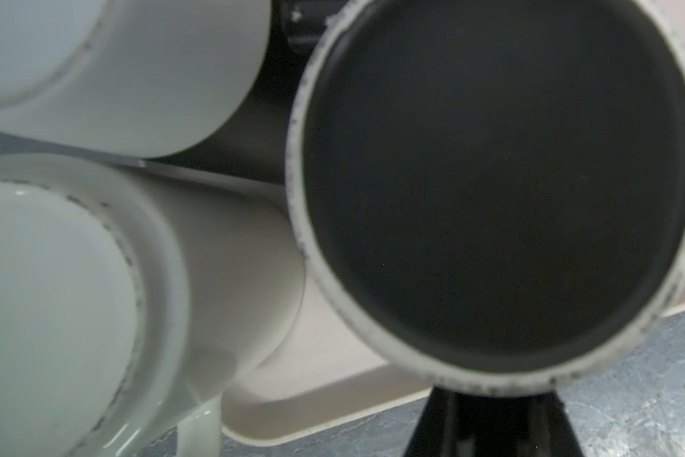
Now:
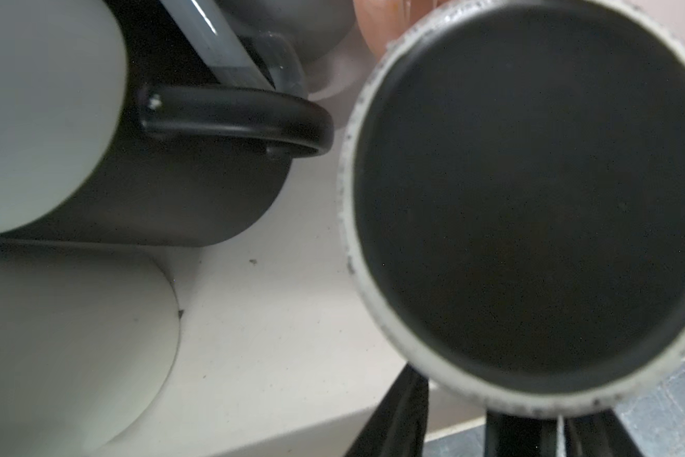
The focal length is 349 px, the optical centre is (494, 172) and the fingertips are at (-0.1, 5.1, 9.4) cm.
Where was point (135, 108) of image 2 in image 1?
[279, 23]
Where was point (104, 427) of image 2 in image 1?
[251, 355]
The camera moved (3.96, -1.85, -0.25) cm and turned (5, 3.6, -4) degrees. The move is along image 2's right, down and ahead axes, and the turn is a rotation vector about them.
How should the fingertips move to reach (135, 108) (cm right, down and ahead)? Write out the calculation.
Same point in image 1: (279, 23)
Lens distortion: small
Corrected for the turn = (279, 23) rotated by (-5, -3.6, 4) degrees = (266, 37)
Parallax in x = 266 − 135 = 131 px
Pixels from centre = 266 − 494 = -228 px
Depth = (focal length × move right − pixels from centre × move ahead) ÷ parallax = (349 × 3.96 − (-228) × (-0.25)) ÷ 131 = (1382.04 − 57) ÷ 131 = 1325.04 ÷ 131 = 10.1 cm
Right of the camera = (x − centre x) × depth ÷ focal length = (135 − 494) × 10.1 ÷ 349 = -10.4 cm
Down from the camera = (y − centre y) × depth ÷ focal length = (108 − 172) × 10.1 ÷ 349 = -1.9 cm
From the fingertips = (right, down, depth) − fingertips = (-10.4, -1.9, 10.1) − (-0.1, 5.1, 9.4) = (-10.3, -7.0, 0.7) cm
Is that point where the fingertips would close? no
